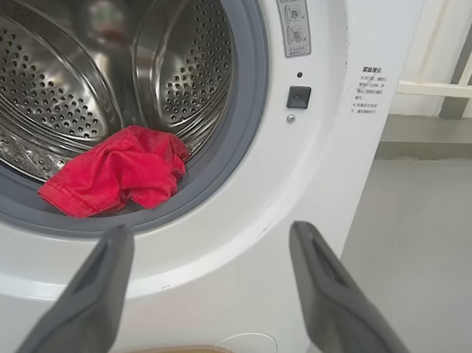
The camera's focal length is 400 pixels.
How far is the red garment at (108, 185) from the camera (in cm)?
42.9
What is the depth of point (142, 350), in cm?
50.9
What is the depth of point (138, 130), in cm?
44.6
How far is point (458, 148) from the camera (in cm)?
146.3
